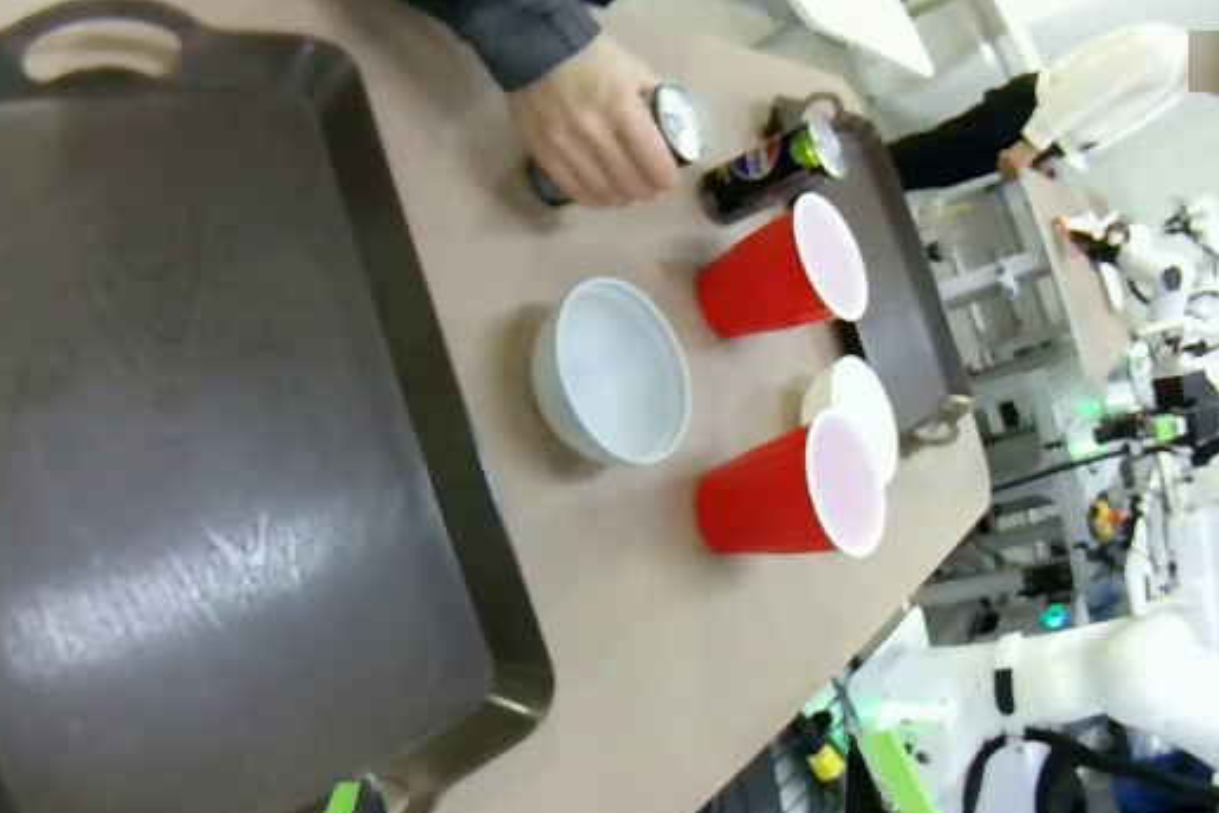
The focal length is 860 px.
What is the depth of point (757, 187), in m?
0.672
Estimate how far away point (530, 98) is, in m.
0.484
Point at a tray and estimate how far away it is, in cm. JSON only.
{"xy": [204, 561], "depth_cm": 36.5}
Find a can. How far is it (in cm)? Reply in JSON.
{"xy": [802, 154], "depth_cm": 64.3}
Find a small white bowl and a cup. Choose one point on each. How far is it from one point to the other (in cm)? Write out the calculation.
Small white bowl: pixel (608, 360), depth ≈ 55.8 cm
Cup: pixel (797, 272), depth ≈ 56.9 cm
Difference across the image ≈ 14.7 cm
Depth difference = 56.9 - 55.8 = 1.1 cm
Distance = √(difference across the image² + depth difference²) = √(14.7² + 1.1²) = 14.7 cm
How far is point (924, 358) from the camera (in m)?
0.932
